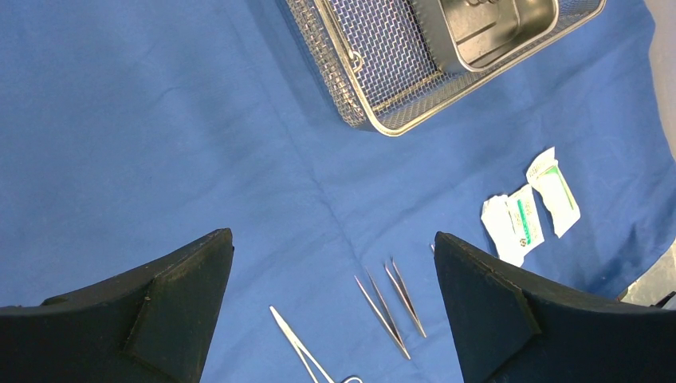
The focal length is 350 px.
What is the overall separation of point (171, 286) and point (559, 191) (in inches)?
20.93

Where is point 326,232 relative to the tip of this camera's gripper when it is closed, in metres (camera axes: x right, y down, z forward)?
(-0.009, 0.022, 0.207)

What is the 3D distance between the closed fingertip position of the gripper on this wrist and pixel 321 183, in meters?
0.201

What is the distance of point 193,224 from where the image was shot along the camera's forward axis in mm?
304

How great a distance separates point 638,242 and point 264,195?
24.81 inches

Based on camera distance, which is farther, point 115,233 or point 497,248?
point 497,248

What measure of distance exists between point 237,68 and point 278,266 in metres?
0.189

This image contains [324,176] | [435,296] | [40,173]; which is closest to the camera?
[40,173]

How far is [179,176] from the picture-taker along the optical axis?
11.65 inches

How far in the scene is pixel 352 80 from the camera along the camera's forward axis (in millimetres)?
275

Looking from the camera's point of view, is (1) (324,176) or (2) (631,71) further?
(2) (631,71)

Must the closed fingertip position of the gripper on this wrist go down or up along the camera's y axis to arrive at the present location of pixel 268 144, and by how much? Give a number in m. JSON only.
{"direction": "up", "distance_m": 0.065}

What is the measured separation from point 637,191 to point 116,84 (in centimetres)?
75.3

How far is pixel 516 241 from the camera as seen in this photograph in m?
0.466

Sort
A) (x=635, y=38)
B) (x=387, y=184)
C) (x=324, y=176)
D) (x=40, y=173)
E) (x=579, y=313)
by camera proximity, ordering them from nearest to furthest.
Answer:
(x=579, y=313)
(x=40, y=173)
(x=324, y=176)
(x=387, y=184)
(x=635, y=38)

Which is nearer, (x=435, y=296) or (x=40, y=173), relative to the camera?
(x=40, y=173)

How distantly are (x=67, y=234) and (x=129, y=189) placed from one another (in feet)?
0.183

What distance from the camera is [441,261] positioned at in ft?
0.455

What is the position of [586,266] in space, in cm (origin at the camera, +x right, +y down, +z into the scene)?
(39.7, 11.6, 54.4)

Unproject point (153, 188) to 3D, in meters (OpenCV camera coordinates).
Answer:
(-0.155, -0.004, 0.289)

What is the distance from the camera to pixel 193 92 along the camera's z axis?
0.960 feet

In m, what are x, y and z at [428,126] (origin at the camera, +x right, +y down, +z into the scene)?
(0.103, -0.077, 0.392)

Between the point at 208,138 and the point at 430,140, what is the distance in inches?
9.40

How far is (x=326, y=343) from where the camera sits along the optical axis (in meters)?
0.370

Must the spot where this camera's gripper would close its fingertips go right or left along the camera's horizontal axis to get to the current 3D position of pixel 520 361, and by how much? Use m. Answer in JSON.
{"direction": "right", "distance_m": 0.045}

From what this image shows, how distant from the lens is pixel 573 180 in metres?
0.507

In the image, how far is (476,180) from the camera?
0.429 metres
